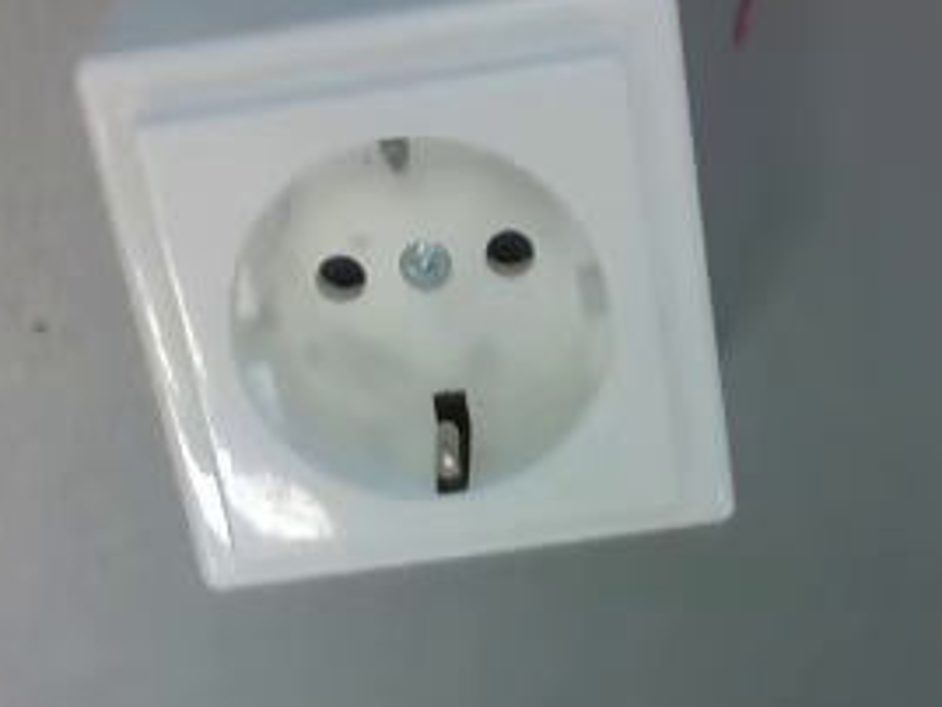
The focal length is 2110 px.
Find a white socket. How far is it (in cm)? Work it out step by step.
Location: (393, 145)
Opposite edges: (131, 281), (695, 196)
Apparent span = √((695 − 131)² + (281 − 196)²) = 570 px
True span ≈ 5.9 cm
Distance from the camera = focal length × true span ÷ apparent span = 2110 × 5.9 ÷ 570 = 21.8 cm
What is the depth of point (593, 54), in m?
0.21
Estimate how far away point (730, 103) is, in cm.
26.3
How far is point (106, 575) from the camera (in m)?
0.29
